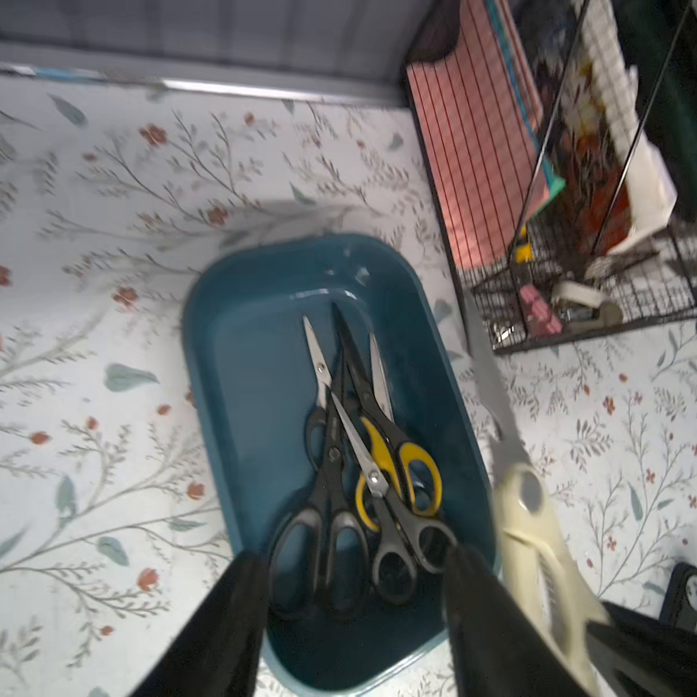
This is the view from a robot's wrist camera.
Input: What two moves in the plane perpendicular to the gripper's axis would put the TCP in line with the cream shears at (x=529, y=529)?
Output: 0.064 m right / 0.032 m down.
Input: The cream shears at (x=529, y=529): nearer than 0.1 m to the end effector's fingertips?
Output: Yep.
